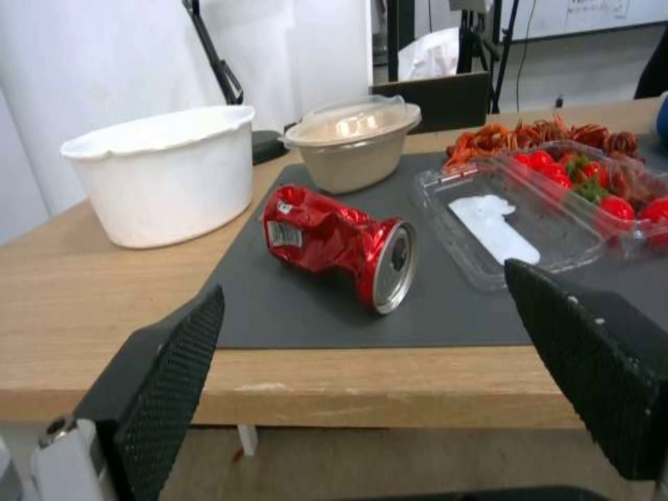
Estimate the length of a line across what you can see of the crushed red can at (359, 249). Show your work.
Real size ≈ 13.1 cm
Edges: (269, 200), (413, 279)
Apparent size = √((413 − 269)² + (279 − 200)²) = 164 px
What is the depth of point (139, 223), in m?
0.367
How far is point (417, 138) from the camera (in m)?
0.648
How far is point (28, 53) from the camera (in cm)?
79.8
